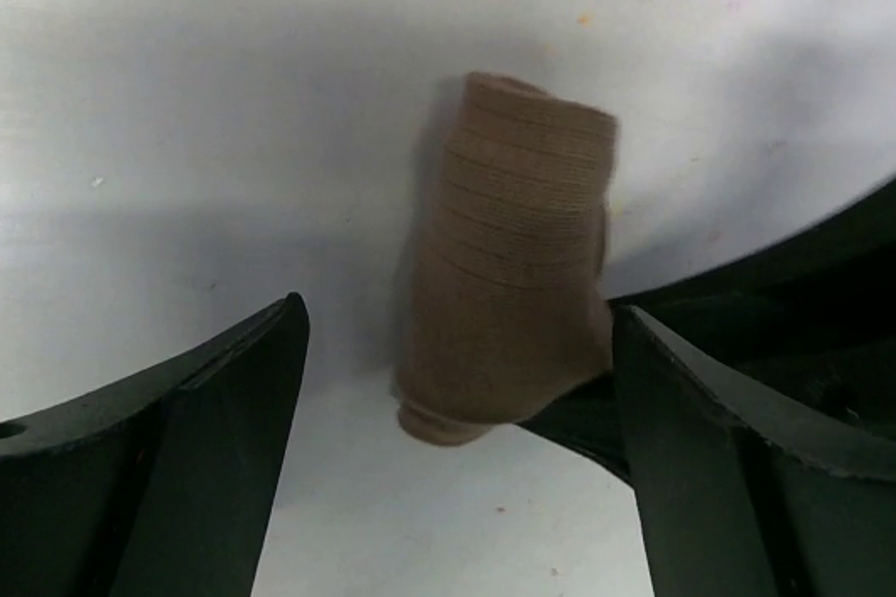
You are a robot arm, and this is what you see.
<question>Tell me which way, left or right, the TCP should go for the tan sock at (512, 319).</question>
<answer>right</answer>
